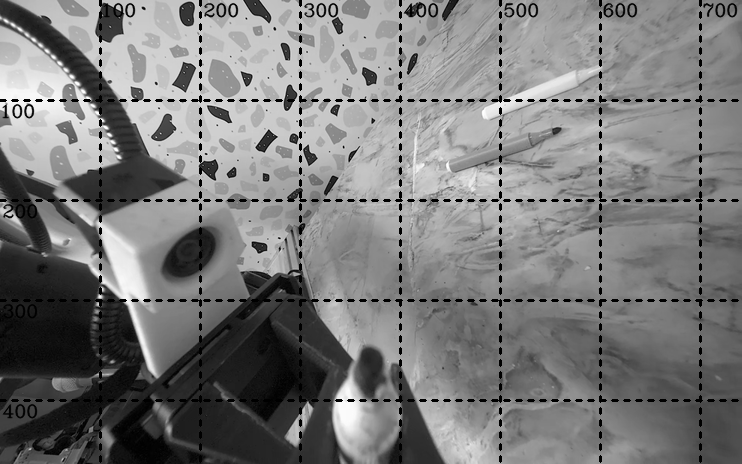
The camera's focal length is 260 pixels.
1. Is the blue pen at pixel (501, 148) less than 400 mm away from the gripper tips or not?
Yep.
